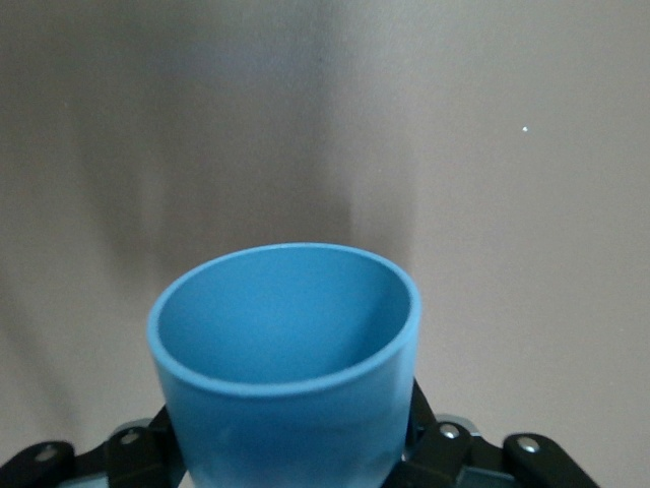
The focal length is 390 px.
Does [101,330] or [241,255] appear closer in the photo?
[241,255]

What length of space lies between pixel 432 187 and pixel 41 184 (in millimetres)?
177

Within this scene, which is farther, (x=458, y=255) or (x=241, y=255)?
(x=458, y=255)

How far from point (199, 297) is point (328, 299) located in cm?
4.7

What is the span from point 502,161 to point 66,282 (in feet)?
0.699

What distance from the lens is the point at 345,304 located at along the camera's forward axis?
149mm

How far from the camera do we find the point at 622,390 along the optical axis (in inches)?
8.38

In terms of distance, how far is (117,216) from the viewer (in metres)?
0.177

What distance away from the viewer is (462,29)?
7.11 inches

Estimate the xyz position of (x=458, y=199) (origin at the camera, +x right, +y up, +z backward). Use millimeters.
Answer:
(63, 22, -189)

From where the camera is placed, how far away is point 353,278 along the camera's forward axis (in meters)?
0.146

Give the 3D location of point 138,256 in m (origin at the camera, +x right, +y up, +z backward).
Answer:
(-0.087, -0.005, -0.180)

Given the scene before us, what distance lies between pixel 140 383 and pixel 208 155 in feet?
0.374

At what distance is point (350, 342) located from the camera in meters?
0.151

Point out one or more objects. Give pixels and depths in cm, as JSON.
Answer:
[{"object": "cup", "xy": [290, 355], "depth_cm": 15.4}]

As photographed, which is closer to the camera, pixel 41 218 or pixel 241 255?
pixel 241 255

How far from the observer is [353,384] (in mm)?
90

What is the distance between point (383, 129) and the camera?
18.1 cm
